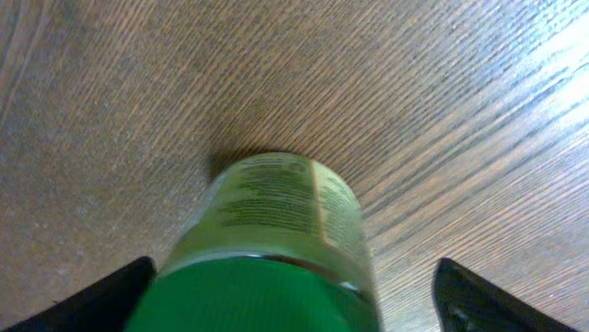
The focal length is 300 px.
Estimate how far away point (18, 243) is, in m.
0.159
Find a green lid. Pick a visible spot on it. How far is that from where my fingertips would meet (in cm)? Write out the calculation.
Where the fingertips would meet: pixel (291, 275), depth ~ 9.5 cm
Green lid: pixel (232, 294), depth ~ 5.9 cm
Forward = object depth - fingertip depth = 5.9 - 9.5 = -3.6 cm
Right of the fingertips ~ -1.2 cm
Down from the fingertips ~ -0.9 cm
Straight-line distance = sqrt(forward**2 + right**2 + down**2) = sqrt((-3.6)**2 + (-1.2)**2 + (-0.9)**2) = 3.9 cm
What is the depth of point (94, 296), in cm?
6.8
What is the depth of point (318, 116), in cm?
11.4
